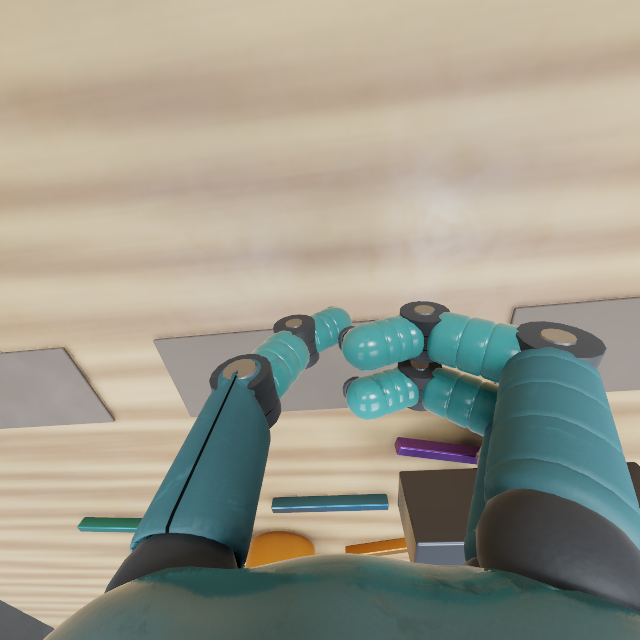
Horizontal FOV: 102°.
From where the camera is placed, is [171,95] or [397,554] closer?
[171,95]

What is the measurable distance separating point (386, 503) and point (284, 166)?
351mm

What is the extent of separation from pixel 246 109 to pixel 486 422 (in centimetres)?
18.2

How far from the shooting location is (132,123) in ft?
0.473

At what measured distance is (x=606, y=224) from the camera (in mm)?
162

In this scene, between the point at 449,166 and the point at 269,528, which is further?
the point at 269,528

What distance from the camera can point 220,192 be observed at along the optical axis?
6.28 inches

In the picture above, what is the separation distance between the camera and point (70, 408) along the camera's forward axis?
0.249m

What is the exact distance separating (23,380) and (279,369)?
295 mm

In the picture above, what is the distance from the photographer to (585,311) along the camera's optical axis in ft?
0.609

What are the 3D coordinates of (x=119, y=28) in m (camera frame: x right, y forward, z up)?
(-0.098, 0.126, 0.143)

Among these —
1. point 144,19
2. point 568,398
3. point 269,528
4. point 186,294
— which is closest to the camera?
point 568,398

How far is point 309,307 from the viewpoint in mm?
195

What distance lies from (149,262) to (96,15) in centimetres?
12.2

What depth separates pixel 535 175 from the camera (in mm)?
150

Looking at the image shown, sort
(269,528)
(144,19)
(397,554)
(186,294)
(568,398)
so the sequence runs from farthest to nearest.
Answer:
(397,554) > (269,528) > (186,294) > (144,19) > (568,398)

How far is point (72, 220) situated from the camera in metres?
0.170

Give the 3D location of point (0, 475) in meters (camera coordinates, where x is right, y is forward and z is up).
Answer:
(-0.391, 0.315, -0.190)

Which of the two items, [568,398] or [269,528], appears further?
[269,528]

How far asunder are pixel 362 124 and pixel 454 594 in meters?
0.178

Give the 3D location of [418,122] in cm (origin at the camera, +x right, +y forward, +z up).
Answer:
(5.4, 14.0, 10.7)

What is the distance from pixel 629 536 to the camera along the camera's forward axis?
33mm

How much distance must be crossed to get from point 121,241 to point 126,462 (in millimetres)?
262
